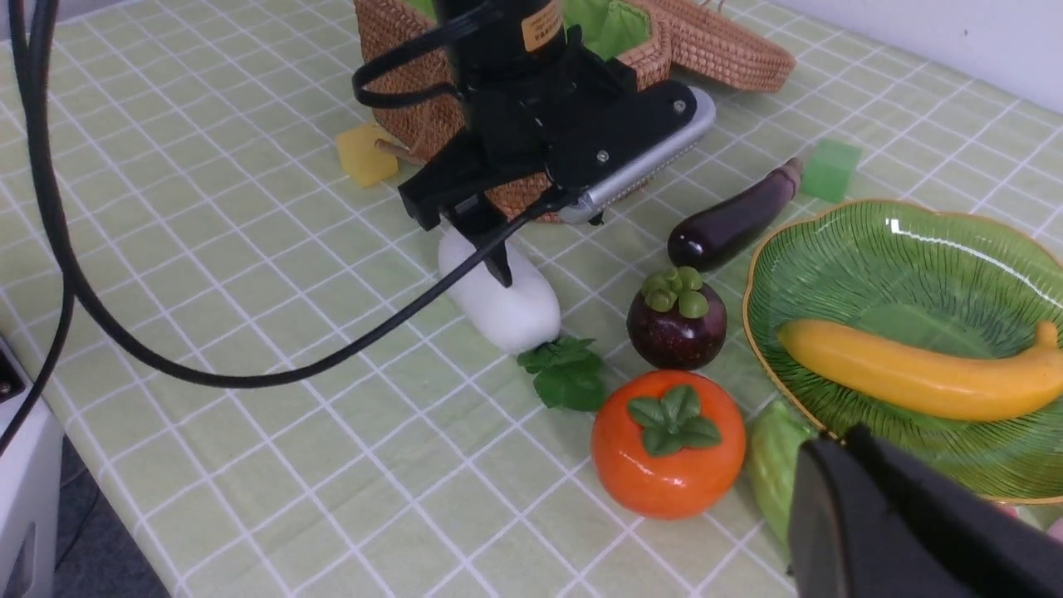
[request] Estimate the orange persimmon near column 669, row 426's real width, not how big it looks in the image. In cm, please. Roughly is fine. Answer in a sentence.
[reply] I'd say 8 centimeters.
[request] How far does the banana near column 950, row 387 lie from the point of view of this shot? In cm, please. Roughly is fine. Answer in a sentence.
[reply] It's about 45 centimeters away.
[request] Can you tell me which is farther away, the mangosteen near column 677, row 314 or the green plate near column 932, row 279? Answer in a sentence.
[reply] It would be the green plate.
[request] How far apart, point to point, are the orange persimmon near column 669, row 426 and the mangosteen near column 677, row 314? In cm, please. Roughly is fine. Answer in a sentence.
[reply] They're about 9 centimeters apart.
